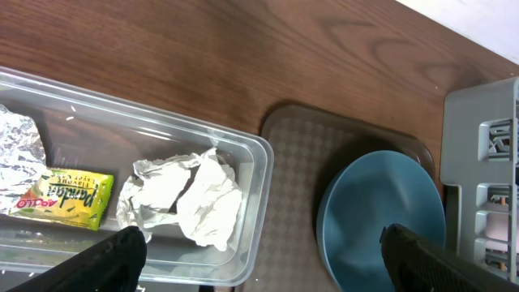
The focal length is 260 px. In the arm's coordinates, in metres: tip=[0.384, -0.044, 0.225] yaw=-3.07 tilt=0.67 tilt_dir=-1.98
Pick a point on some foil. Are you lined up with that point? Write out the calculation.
Foil: pixel (22, 151)
Going straight down, the gripper lands at: (195, 199)
Offset right in the picture ≈ -0.161 m
Offset up in the picture ≈ 0.045 m
Picture right, in the arm's axes = (cos(yaw), sin(yaw)) = (cos(-3.07), sin(-3.07)) = (-0.997, -0.072)
Picture up, in the arm's axes = (-sin(yaw), cos(yaw)) = (0.072, -0.997)
Move = offset right × picture right + offset up × picture up = -0.161 × (-0.997, -0.072) + 0.045 × (0.072, -0.997) = (0.164, -0.033) m
New position = tip + move = (0.384, -0.044) + (0.164, -0.033) = (0.548, -0.077) m
Distance to move = √(0.164² + (-0.033)²) = 0.167 m
Lined up (within 0.02 m)? 0.167 ≥ 0.02, so no
